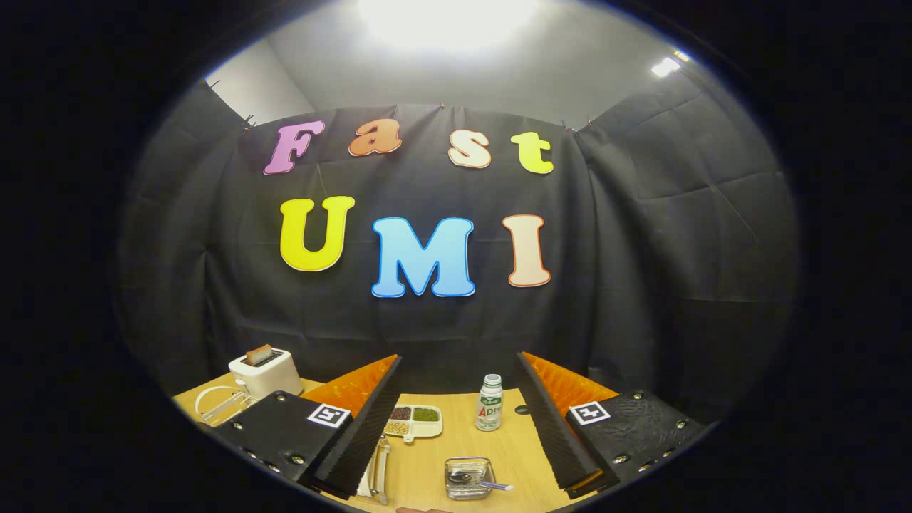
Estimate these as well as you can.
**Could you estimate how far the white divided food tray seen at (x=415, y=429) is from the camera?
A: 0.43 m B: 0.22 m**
A: 0.43 m

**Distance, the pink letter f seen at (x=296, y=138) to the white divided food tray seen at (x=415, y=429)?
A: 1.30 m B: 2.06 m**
A: 1.30 m

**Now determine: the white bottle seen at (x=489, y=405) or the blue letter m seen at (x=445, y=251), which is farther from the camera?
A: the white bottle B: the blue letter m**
B: the blue letter m

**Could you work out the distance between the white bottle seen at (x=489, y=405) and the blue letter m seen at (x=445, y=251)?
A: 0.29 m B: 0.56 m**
B: 0.56 m

